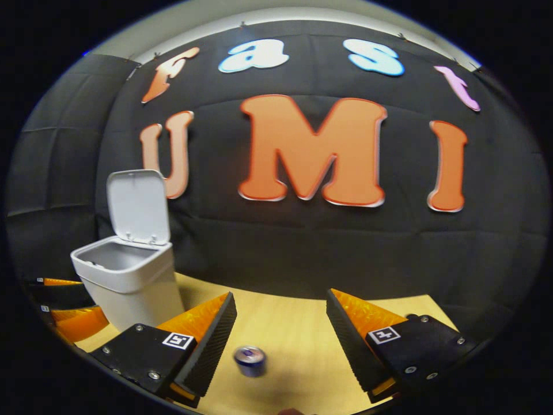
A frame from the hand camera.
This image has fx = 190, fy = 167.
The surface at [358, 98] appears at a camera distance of 14.8 inches.
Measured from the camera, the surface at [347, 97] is 15.0 inches away.
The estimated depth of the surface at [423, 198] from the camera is 15.9 inches.
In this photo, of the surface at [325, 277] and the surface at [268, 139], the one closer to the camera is the surface at [268, 139].
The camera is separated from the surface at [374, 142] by 15.5 inches.
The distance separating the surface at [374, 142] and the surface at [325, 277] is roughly 18.3 inches.
